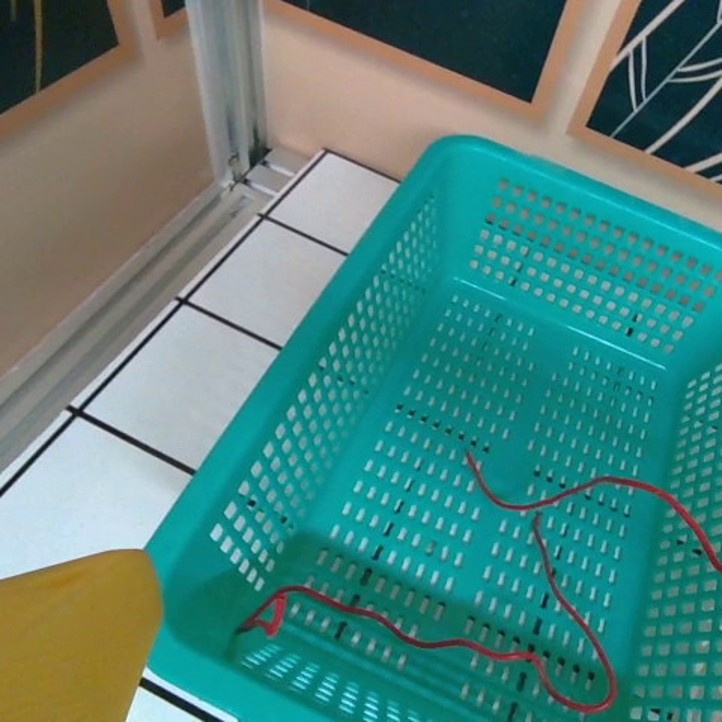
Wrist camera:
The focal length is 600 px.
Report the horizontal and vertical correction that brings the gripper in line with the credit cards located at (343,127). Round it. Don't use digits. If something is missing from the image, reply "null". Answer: null
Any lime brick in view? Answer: nope
